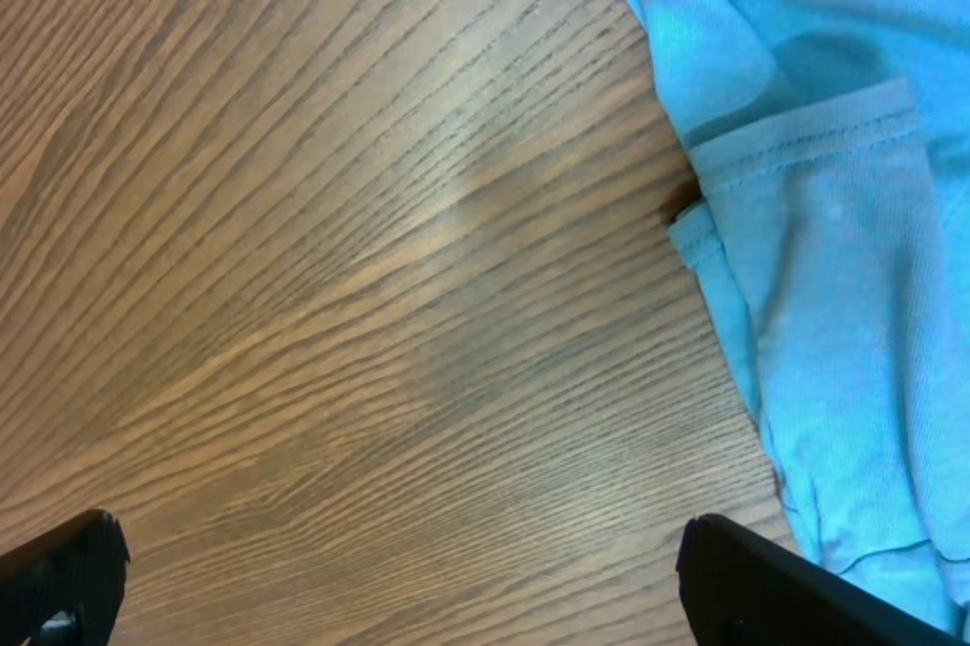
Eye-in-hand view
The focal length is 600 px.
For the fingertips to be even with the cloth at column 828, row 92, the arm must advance 112 millimetres.
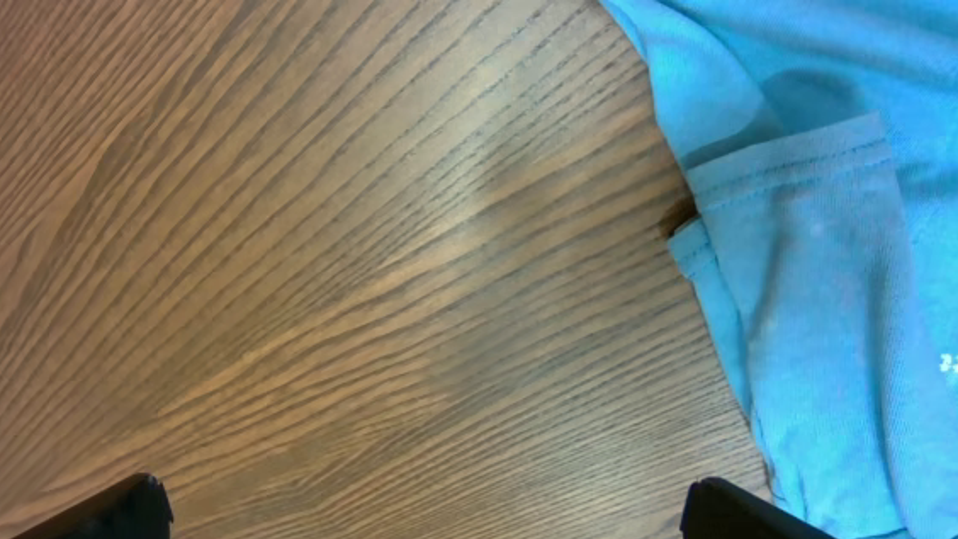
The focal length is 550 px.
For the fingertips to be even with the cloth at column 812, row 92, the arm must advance 116 millimetres.
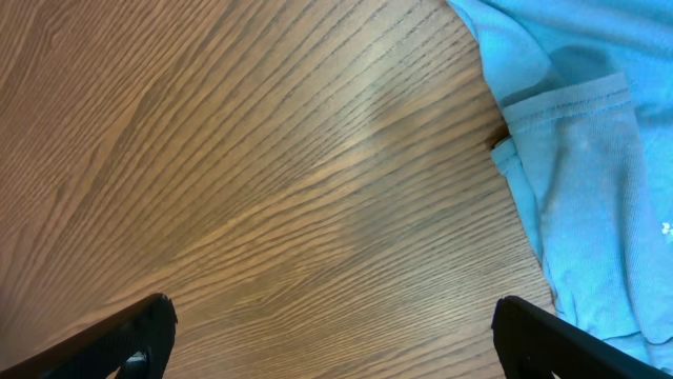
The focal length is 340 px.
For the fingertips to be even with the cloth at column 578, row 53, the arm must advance 116 millimetres.
